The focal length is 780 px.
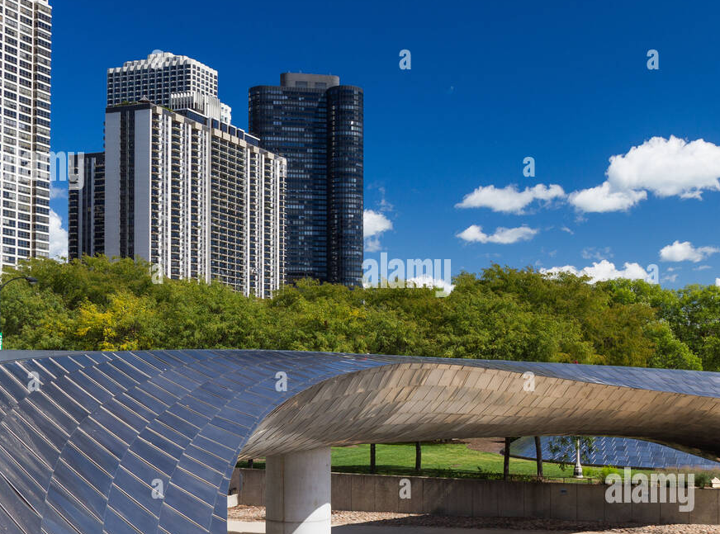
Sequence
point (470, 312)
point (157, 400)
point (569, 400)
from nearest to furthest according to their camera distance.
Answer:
point (157, 400), point (569, 400), point (470, 312)

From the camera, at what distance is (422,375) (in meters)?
15.5

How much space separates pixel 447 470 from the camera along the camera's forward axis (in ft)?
117

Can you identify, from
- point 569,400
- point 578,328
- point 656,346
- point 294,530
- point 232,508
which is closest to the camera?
point 294,530

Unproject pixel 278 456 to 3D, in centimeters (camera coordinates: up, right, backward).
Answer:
(-412, -177, -1687)

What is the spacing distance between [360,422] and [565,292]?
137ft

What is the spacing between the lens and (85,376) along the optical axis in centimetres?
1061

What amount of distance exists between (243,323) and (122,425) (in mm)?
28971

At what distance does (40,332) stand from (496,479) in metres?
28.4

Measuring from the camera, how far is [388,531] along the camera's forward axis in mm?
26070

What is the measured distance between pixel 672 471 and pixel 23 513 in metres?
35.3

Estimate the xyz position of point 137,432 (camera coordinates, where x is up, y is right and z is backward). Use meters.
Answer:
(-1.92, -2.58, -9.12)

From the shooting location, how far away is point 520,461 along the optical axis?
144 feet

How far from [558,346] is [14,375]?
3137cm

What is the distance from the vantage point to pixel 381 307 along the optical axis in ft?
166

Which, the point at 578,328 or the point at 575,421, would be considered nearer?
the point at 575,421

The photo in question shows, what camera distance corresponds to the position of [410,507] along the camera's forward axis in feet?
97.7

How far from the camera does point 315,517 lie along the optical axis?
16896mm

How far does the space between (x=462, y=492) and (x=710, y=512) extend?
8.83m

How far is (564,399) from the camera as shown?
20.2 metres

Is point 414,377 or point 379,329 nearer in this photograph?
point 414,377

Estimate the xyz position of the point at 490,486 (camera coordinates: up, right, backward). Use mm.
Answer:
(-8291, 4934, -28748)

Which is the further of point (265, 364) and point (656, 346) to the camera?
point (656, 346)
